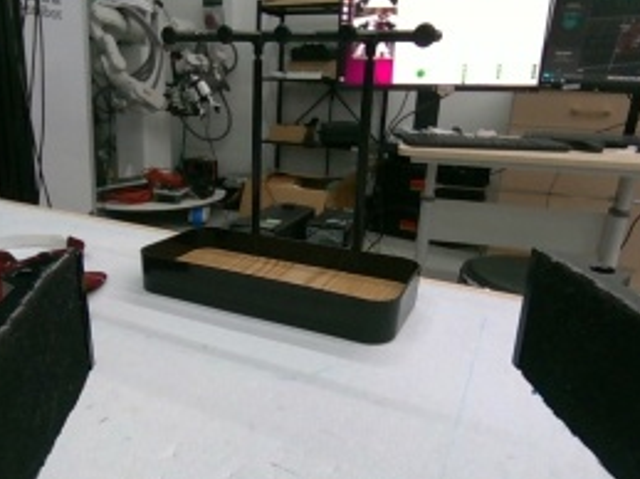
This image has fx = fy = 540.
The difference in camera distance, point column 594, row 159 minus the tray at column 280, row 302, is 1.1 m.
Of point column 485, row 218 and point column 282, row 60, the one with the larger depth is point column 282, row 60.
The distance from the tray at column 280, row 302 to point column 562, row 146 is 1.4 m.
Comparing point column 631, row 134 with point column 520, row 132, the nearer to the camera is point column 631, row 134.
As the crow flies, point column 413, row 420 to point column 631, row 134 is 1.8 m.
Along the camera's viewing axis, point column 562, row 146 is 1.5 m out.
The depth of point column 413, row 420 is 0.3 m.
